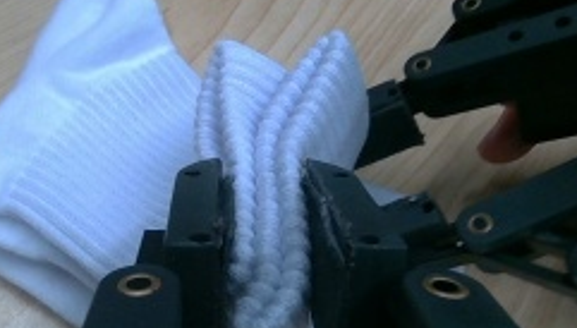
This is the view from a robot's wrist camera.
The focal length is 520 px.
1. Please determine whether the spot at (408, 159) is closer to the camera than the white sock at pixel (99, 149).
No.
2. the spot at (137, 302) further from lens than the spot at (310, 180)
No.
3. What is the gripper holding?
A folded white ribbed sock cuff
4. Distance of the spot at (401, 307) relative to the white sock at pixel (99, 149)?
0.082 m.
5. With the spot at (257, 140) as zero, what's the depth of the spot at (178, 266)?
-0.041 m.
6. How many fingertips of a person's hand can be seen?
One fingertip can be seen.
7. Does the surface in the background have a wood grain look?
Yes, it has a wood grain look.
